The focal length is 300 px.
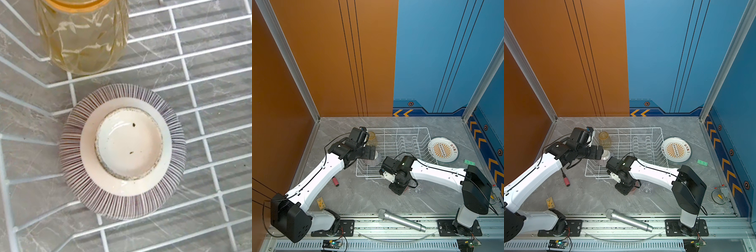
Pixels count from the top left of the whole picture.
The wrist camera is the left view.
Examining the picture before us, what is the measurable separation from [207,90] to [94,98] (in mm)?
135

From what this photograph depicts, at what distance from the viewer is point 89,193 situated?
0.23 m

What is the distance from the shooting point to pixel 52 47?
0.25 metres

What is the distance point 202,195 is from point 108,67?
15.0 centimetres

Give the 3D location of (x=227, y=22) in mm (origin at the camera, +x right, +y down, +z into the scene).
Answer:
(112, -107, 327)

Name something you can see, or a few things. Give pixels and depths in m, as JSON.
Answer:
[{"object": "foot-up striped bowl", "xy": [122, 150], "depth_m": 0.215}]

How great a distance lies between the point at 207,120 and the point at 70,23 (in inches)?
6.76

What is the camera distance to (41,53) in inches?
11.87

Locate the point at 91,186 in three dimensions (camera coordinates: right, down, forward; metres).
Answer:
(-0.026, 0.042, 0.224)

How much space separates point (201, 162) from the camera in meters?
0.30

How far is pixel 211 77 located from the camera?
31.4 centimetres

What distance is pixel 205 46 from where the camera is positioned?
320 mm

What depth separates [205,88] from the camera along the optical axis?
31.3 cm

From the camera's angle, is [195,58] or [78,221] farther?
[195,58]

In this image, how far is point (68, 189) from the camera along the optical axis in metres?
0.28

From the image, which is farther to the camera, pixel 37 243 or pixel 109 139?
pixel 37 243

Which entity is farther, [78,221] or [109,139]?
[78,221]

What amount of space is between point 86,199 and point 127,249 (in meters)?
0.08
